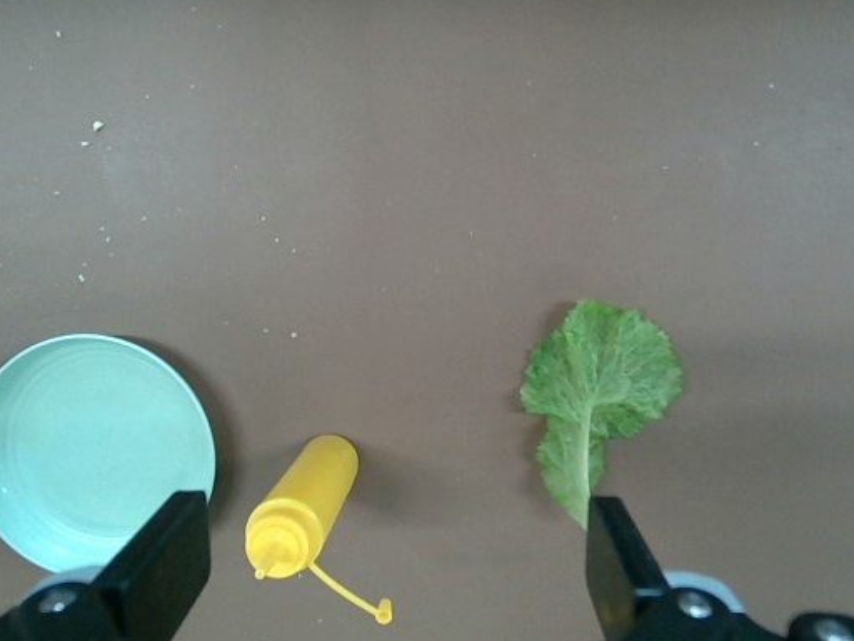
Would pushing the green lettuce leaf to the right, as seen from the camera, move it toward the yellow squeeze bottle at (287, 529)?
no
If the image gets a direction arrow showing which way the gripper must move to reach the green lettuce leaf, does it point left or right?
right
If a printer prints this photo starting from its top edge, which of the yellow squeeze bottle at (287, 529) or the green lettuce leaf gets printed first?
the green lettuce leaf
